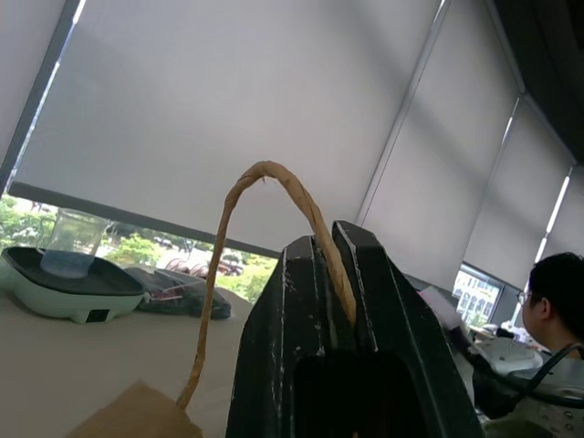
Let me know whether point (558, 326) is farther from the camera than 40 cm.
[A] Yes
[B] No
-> A
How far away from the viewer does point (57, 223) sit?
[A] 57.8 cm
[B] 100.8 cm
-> A
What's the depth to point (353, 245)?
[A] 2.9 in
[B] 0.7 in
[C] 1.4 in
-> A
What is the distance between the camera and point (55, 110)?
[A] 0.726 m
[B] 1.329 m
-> A
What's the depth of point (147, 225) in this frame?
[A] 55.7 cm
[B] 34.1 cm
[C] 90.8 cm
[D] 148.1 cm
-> C
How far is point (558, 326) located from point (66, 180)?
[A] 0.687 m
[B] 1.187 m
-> B
